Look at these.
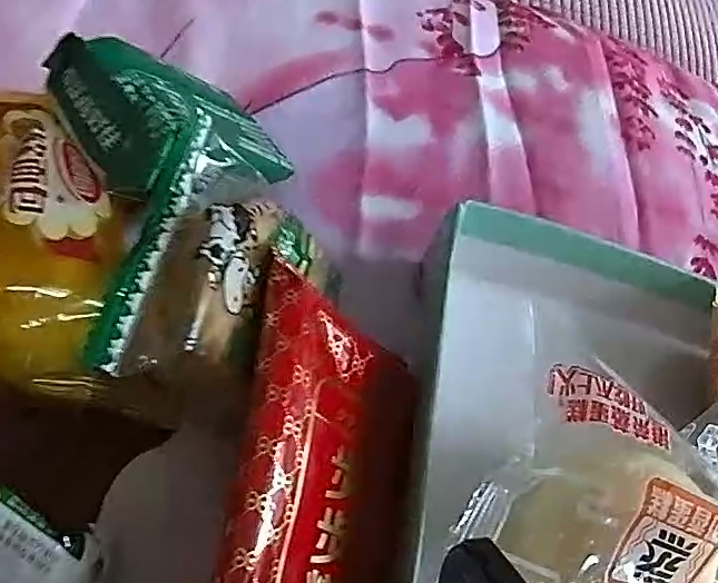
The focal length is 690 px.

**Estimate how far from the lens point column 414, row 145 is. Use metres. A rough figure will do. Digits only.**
0.24

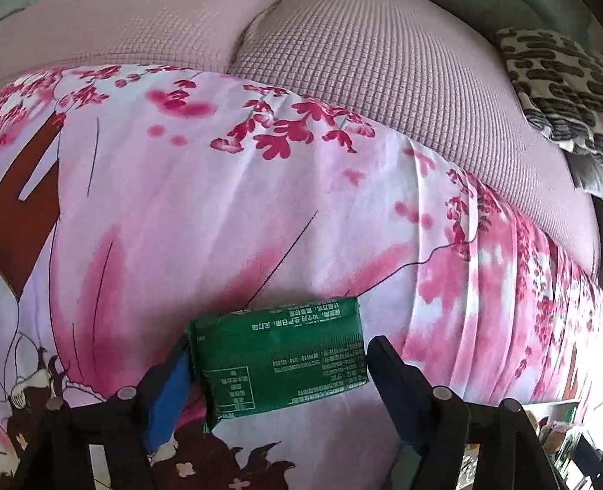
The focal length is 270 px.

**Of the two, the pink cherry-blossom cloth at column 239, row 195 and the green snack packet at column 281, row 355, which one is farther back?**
pink cherry-blossom cloth

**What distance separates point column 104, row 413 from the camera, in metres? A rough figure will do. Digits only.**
0.05

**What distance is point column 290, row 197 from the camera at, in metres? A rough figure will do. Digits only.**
0.14

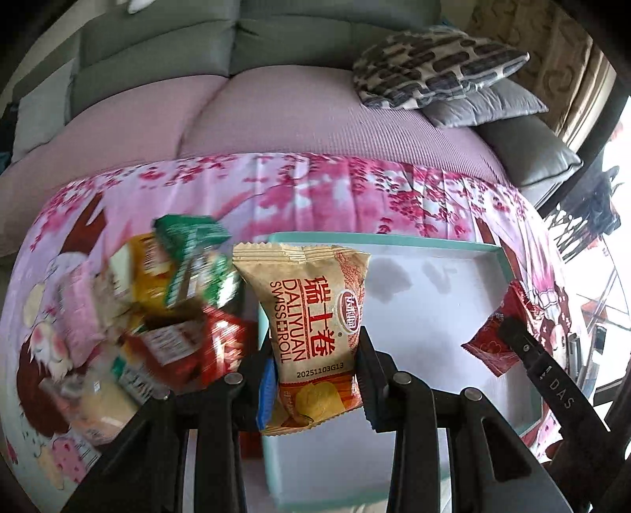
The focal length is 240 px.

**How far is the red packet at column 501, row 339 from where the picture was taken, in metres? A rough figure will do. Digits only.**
0.14

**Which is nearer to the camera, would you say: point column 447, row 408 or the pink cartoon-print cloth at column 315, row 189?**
point column 447, row 408

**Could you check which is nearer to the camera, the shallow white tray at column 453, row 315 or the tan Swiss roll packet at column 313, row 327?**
tan Swiss roll packet

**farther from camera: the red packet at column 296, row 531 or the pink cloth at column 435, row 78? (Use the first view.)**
pink cloth

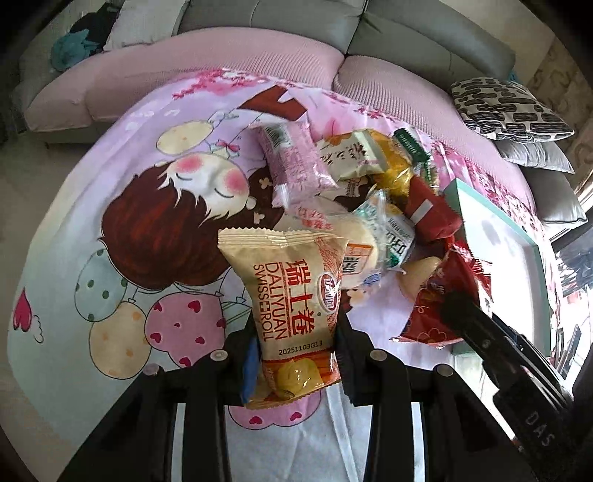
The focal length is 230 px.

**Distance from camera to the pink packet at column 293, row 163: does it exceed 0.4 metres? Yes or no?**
No

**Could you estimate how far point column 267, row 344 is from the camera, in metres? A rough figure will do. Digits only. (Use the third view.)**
0.10

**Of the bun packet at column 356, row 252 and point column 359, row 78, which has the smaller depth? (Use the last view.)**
bun packet at column 356, row 252

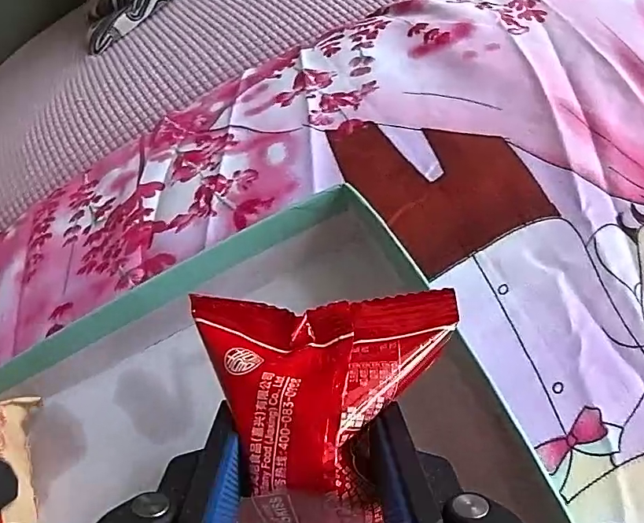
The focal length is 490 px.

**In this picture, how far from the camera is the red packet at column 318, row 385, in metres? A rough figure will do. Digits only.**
0.11

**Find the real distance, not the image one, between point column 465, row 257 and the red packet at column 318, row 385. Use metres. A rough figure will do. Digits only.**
0.10

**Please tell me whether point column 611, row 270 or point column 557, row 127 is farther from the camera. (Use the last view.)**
point column 557, row 127

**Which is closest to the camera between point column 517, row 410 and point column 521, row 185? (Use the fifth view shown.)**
point column 517, row 410

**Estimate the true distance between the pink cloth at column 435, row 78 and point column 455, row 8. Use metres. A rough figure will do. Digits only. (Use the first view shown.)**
0.06

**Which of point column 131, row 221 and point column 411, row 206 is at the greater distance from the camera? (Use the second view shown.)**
point column 411, row 206

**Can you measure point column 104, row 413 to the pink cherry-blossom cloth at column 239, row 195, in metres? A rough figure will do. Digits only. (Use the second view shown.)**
0.11

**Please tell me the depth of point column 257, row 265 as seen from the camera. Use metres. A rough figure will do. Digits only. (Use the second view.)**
0.13

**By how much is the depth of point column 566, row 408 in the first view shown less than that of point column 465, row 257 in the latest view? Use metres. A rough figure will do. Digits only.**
0.04

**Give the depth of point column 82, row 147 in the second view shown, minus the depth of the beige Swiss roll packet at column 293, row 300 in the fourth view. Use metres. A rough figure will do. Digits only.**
0.02

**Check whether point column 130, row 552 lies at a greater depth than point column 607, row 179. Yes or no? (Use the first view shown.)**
No

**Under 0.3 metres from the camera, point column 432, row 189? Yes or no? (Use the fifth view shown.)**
Yes

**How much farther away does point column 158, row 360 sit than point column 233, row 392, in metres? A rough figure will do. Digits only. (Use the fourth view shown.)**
0.07

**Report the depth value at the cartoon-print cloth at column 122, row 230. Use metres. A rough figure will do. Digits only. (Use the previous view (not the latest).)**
0.16

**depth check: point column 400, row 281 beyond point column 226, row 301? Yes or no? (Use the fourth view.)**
Yes

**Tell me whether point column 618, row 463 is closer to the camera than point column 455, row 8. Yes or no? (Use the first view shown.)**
Yes

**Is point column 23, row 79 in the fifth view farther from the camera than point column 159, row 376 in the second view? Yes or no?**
Yes

